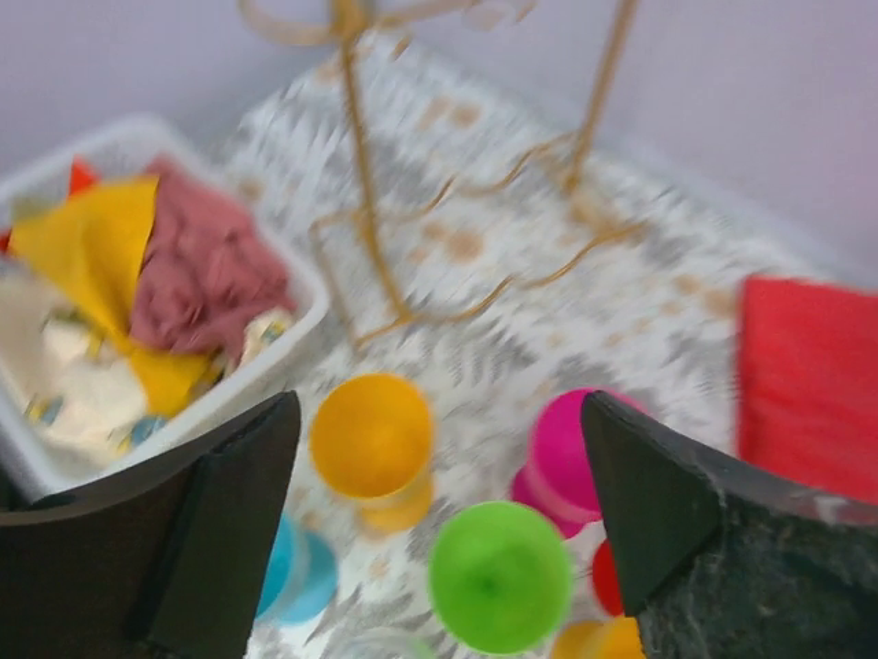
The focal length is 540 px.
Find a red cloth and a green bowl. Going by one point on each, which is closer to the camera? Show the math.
Red cloth: pixel (209, 275), depth ~ 47.3 cm
Green bowl: pixel (498, 570), depth ~ 33.8 cm
Comparison: 33.8 < 47.3
Answer: green bowl
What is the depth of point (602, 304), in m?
0.586
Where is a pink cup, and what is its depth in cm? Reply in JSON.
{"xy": [550, 486], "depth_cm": 32.7}
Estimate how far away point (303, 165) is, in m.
0.685
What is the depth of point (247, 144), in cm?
70.3
